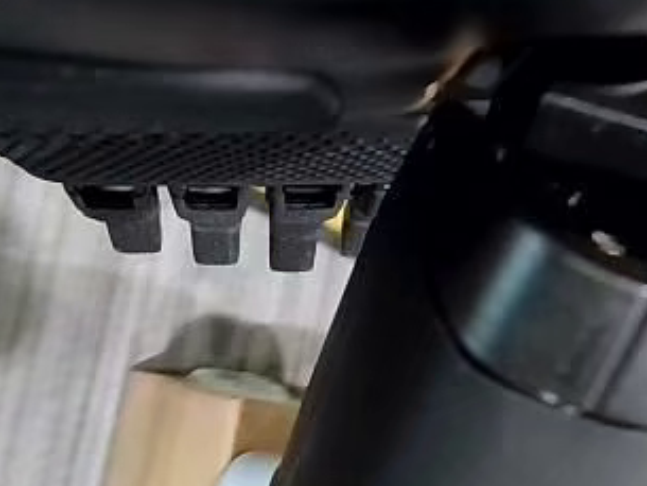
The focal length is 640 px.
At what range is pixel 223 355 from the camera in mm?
794

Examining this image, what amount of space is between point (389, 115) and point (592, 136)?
0.063 feet

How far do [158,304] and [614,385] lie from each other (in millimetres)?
688

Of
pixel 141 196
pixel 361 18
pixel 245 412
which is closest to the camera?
pixel 361 18

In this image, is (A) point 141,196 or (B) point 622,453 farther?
(A) point 141,196

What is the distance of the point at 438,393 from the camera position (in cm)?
6.9

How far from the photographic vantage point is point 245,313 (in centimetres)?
81.8

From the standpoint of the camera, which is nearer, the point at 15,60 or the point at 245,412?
the point at 15,60

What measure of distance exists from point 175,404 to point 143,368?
8.0 centimetres

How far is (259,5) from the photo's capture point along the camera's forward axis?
0.176ft

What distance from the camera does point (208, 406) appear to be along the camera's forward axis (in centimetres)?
61.8

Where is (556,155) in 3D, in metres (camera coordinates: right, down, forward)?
(0.021, -0.008, 0.064)

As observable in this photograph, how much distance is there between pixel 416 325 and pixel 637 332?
2.0cm

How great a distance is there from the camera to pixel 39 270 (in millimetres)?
615

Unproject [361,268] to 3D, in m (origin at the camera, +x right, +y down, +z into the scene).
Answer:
(0.005, 0.003, 0.078)

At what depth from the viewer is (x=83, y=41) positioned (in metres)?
0.058

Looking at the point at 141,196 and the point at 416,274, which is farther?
the point at 141,196

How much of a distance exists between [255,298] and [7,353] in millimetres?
323

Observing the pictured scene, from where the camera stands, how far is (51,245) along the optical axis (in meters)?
0.622

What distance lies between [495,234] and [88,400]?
670 millimetres

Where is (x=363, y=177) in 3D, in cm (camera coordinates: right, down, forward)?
(0.6, -1.0, 10.0)

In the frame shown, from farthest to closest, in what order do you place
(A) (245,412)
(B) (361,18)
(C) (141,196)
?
(A) (245,412), (C) (141,196), (B) (361,18)

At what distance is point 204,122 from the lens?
0.070m
